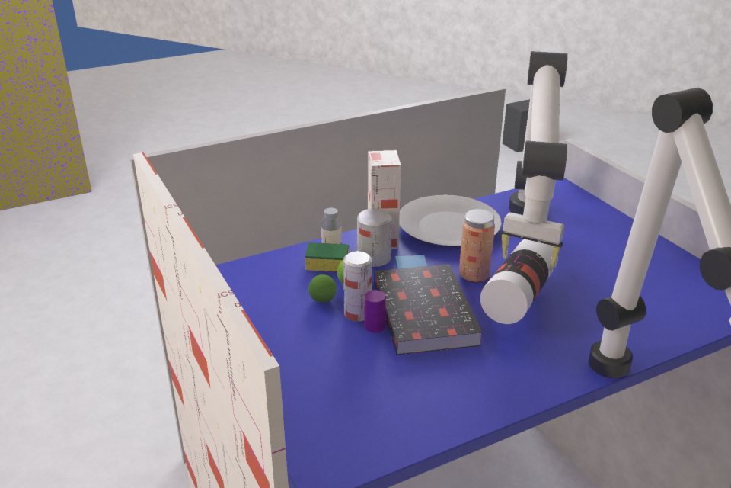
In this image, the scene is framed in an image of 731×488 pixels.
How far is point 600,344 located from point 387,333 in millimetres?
390

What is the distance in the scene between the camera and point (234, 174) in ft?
6.24

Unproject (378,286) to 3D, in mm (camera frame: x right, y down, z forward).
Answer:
(27, 85, 1519)

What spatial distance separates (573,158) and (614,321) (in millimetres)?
787

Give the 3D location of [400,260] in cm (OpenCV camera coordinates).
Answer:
(7.6, 3.6, 165.3)

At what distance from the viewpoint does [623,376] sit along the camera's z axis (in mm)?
1327

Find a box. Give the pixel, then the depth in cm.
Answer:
[385, 187], 161.6 cm

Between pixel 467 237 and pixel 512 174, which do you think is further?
pixel 512 174

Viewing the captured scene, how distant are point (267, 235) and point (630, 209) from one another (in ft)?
3.06

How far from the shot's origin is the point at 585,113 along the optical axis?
473.5 cm

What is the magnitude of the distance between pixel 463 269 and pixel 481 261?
46mm

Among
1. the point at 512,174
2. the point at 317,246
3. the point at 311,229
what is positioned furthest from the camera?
the point at 512,174

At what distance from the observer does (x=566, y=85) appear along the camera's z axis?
486.5cm

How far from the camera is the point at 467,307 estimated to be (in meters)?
1.46

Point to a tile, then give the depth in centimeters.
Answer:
[410,261], 164.8 centimeters

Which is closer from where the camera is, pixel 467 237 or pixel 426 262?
pixel 467 237

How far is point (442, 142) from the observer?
216.9 cm

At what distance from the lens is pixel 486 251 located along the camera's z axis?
5.064 ft

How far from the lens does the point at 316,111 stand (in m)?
4.76
